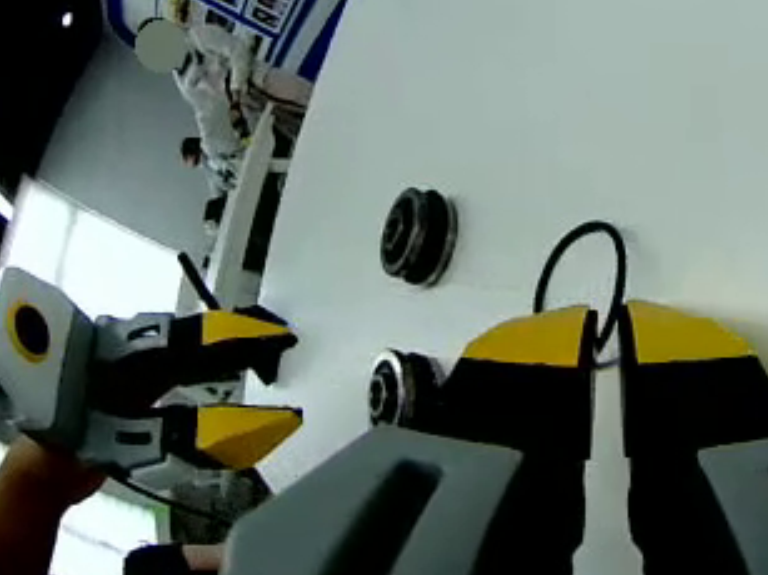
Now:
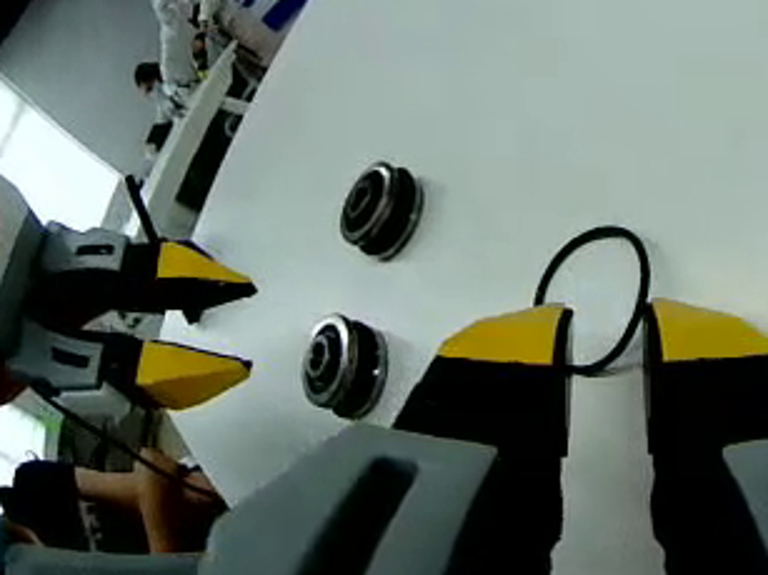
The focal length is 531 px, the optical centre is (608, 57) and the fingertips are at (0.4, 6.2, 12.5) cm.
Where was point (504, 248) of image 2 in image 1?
[529, 256]
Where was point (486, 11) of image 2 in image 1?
[487, 16]
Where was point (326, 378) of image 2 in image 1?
[387, 415]
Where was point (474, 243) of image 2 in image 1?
[504, 256]
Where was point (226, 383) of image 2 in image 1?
[282, 434]
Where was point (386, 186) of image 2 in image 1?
[416, 211]
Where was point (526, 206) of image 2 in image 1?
[548, 205]
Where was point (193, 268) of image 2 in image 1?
[235, 329]
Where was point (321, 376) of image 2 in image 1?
[382, 414]
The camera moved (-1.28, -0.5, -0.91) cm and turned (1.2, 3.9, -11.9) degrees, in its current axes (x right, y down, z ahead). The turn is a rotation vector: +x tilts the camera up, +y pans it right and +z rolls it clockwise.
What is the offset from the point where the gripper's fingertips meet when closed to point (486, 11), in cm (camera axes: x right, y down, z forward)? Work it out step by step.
In image 1: (487, 16)
Lens distortion: small
With the camera's turn undone = (487, 16) rotated by (-1.2, -3.9, 11.9) degrees = (459, -2)
Shift in x = 459 - 486 = -27 px
Pixels from centre = 459 - 608 = -149 px
Depth = (focal length * move right - pixels from centre * move ahead) / shift = (531 * (-1.28) - (-149) * (-0.91)) / (-27) = (-679.68 - 135.59) / (-27) = -815.27 / (-27) = 30.2 cm
Right of the camera ~ -7.1 cm
Down from the camera ~ -2.7 cm
Offset = (right, down, depth) - fingertips = (-7.1, -2.7, 30.2) - (0.4, 6.2, 12.5) = (-7.5, -8.9, 17.7) cm
Is that point where the fingertips would close? no
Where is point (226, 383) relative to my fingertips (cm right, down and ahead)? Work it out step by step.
In image 1: (282, 434)
Lens distortion: too large to triangulate
Estimated depth ~ 13.1 cm
Right of the camera ~ -14.3 cm
Down from the camera ~ 12.3 cm
Offset = (right, down, depth) - fingertips = (-14.3, 12.3, 13.1) - (0.4, 6.2, 12.5) = (-14.7, 6.1, 0.6) cm
Is that point where the fingertips would close? no
